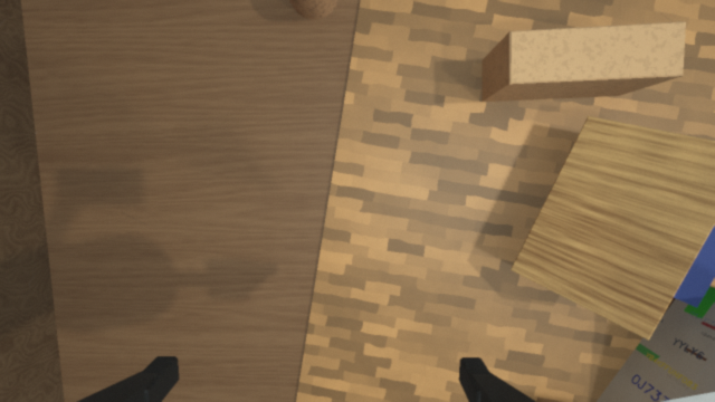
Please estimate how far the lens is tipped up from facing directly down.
6 deg
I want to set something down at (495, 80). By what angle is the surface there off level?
90 deg
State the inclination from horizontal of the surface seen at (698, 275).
0 deg
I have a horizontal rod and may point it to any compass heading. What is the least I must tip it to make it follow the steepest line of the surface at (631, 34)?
0 deg
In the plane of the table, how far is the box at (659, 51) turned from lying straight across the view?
2 deg
